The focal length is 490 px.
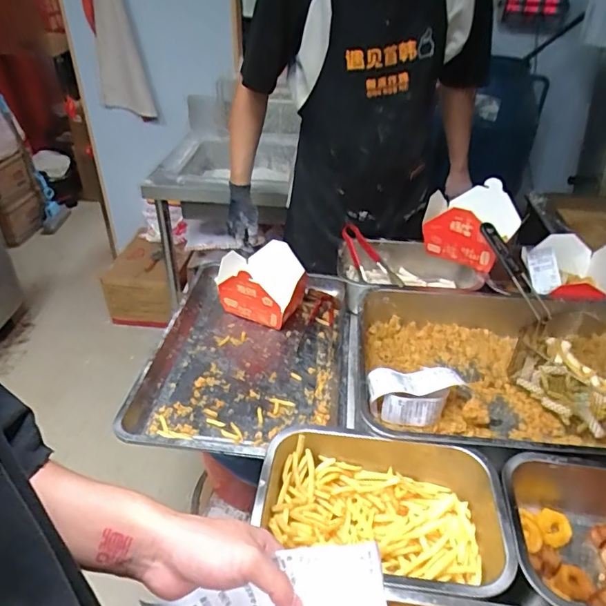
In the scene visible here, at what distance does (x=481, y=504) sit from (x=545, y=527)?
97mm

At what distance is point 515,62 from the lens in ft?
5.83

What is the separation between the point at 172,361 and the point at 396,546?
1.922 ft

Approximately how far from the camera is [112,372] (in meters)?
2.34

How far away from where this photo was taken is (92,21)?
89.95 inches

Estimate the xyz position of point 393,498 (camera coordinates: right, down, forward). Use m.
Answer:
(0.131, 0.284, 0.713)

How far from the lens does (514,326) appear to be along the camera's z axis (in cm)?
100.5

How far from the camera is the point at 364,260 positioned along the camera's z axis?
1221 mm

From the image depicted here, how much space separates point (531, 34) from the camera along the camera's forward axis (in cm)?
155.8

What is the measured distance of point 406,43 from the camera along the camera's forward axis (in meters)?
1.13

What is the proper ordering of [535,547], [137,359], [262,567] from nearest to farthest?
[262,567]
[535,547]
[137,359]

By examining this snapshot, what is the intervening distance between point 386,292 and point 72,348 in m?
1.97

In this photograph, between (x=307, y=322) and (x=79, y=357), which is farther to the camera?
(x=79, y=357)

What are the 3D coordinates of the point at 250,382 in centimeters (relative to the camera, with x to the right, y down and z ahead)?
(-10.8, 16.4, 101.8)

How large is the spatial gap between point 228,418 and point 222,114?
1893 mm

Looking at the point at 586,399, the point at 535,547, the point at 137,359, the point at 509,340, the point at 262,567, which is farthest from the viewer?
the point at 137,359

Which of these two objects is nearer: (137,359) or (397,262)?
(397,262)

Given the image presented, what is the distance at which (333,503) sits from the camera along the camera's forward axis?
0.71 metres

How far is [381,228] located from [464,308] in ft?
1.11

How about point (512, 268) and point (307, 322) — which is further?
point (307, 322)

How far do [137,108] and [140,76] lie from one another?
0.15m

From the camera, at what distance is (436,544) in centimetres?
66.6

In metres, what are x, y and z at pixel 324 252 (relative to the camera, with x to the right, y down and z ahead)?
(0.059, -0.137, 1.342)
